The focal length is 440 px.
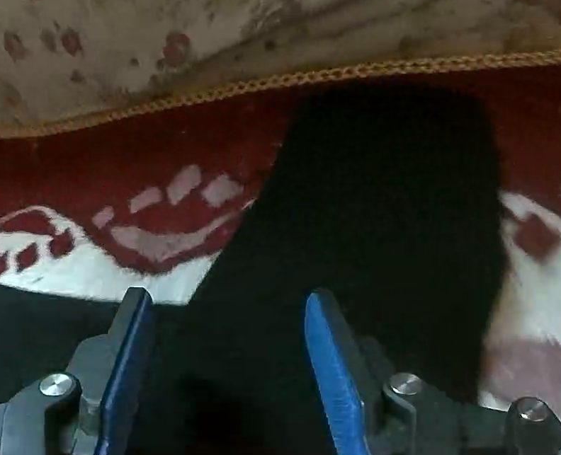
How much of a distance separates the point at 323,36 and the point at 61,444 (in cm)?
24.0

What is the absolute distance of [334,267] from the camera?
17.5 centimetres

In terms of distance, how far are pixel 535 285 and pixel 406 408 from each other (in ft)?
0.37

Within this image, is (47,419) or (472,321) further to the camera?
(472,321)

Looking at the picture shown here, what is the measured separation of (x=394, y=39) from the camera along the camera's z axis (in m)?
0.23

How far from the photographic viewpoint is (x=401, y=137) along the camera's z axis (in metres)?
0.21

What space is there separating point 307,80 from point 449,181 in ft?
0.38

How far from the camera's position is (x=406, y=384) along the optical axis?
8.3 centimetres

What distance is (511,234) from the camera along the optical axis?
0.561 feet

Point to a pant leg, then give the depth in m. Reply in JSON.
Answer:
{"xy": [381, 211], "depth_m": 0.185}

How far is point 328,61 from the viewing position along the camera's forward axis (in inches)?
9.92

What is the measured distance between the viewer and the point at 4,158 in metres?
0.35

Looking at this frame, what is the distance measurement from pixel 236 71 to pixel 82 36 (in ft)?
0.40

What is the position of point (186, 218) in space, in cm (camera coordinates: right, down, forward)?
(-5.1, -0.5, 23.5)

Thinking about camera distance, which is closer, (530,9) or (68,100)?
(530,9)

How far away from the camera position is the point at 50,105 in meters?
0.32

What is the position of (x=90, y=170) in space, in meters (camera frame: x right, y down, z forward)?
(-0.138, -0.040, 0.294)
